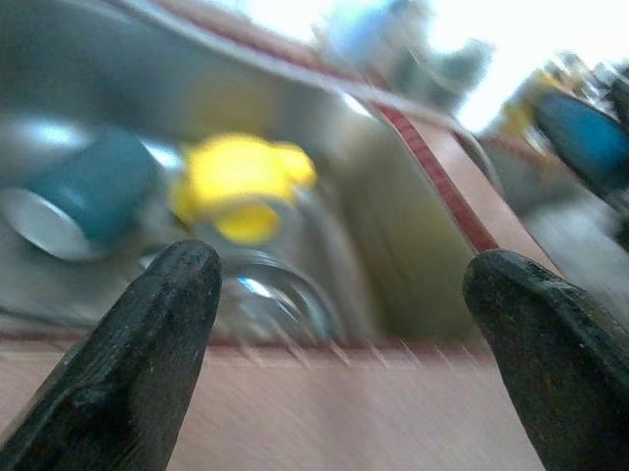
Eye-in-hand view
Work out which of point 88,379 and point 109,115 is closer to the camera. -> point 88,379
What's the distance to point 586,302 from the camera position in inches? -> 2.8
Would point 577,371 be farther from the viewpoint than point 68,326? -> No.
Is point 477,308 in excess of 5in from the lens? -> No.
